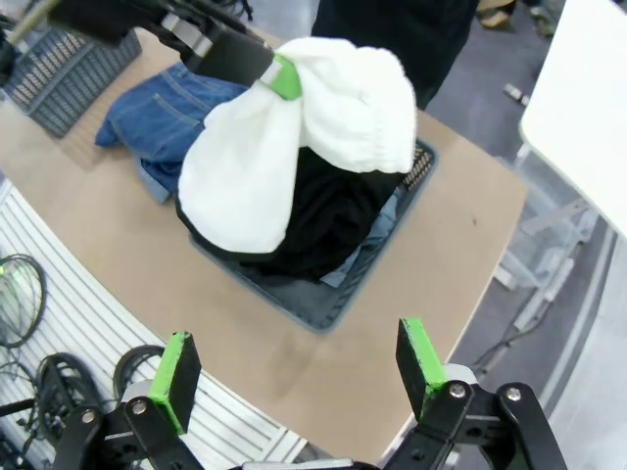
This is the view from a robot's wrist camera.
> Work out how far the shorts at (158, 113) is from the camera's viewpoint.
around 58.3 centimeters
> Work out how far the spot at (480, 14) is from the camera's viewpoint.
around 183.7 centimeters
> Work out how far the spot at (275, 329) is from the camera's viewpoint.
around 53.6 centimeters
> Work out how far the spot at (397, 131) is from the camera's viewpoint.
around 24.2 centimeters
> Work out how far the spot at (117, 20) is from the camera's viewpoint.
around 13.5 centimeters
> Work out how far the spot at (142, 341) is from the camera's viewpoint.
around 66.1 centimeters
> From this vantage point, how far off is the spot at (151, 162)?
around 55.0 centimeters
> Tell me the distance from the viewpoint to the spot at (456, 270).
around 56.1 centimeters
